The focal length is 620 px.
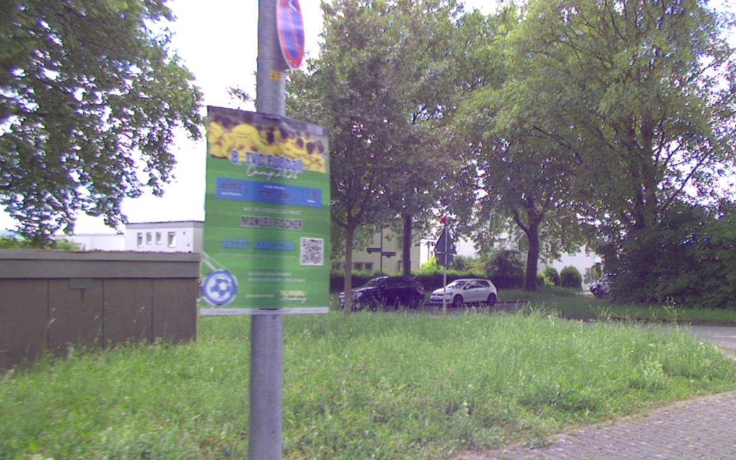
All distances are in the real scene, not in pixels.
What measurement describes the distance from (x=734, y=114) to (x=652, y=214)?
5.54 m

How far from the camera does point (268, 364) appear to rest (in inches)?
271

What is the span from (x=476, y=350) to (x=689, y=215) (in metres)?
20.2

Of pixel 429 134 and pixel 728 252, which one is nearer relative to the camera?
pixel 429 134

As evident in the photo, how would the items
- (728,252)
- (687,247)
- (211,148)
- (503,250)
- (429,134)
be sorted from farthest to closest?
(503,250), (687,247), (728,252), (429,134), (211,148)

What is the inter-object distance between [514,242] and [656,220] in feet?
113

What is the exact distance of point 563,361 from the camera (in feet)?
21.9

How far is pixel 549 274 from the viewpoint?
54.1m

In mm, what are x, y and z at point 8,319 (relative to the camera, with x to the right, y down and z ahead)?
(-4327, 1062, 7853)

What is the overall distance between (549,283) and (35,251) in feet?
161

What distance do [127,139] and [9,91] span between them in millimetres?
18969

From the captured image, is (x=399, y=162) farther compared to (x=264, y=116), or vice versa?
(x=399, y=162)

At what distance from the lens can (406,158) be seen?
13.6 meters

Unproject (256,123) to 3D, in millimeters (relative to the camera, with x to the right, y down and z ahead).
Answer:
(-557, -517, 3260)

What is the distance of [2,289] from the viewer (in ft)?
25.6

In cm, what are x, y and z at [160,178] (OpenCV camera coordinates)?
(-866, -203, 2717)

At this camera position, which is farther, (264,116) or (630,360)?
(630,360)

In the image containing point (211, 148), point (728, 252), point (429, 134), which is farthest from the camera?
point (728, 252)

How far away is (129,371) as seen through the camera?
657cm

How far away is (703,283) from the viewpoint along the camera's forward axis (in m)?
23.0

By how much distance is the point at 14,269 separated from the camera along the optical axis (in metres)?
7.86

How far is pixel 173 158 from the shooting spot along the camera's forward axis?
27596 mm

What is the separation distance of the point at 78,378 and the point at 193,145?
20.3 meters
